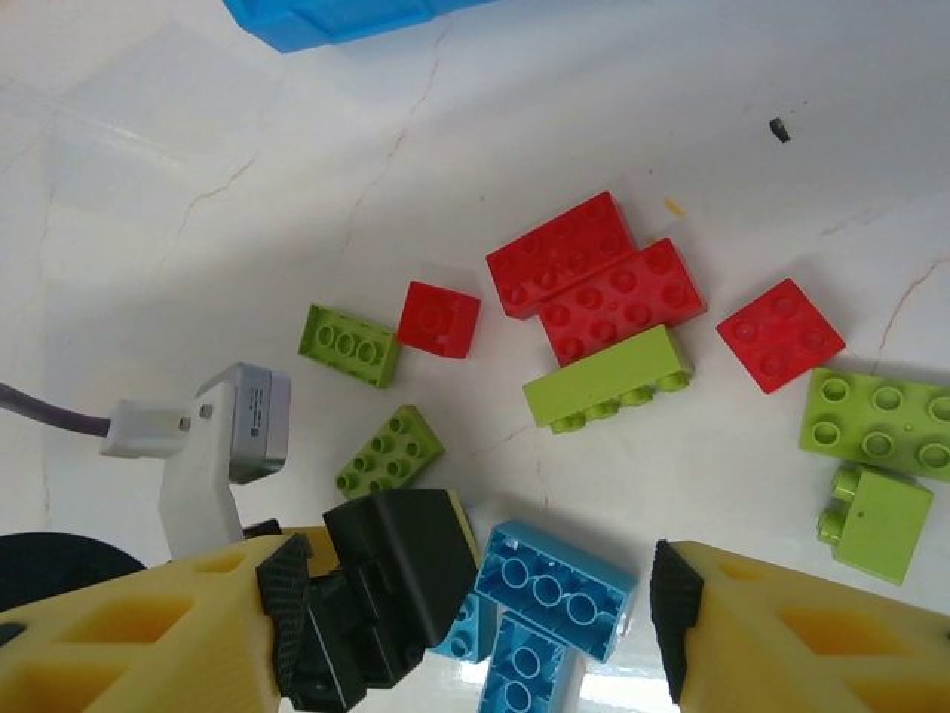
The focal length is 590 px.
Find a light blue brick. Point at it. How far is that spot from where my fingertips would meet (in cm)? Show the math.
Where the fingertips would meet: at (480, 565), depth ≈ 9.4 cm
Light blue brick: at (555, 585), depth ≈ 25.3 cm
Forward = object depth - fingertip depth = 25.3 - 9.4 = 15.9 cm
Right of the fingertips ≈ 3.5 cm
Down from the fingertips ≈ 6.6 cm
Total distance = sqrt(forward^2 + right^2 + down^2) = sqrt(15.9^2 + 3.5^2 + 6.6^2) = 17.6 cm
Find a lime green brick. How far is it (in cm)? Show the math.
Location: (615, 378)
Edges: (535, 416), (680, 352)
Apparent size = sqrt((680 - 535)^2 + (416 - 352)^2) = 158 px
Actual size ≈ 6.3 cm
Depth = focal length * actual size / apparent size = 590 * 6.3 / 158 = 23.5 cm
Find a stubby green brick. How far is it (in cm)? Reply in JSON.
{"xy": [404, 446], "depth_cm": 29.9}
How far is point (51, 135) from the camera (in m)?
0.533
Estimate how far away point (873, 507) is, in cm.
18.6
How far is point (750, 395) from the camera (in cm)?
23.3
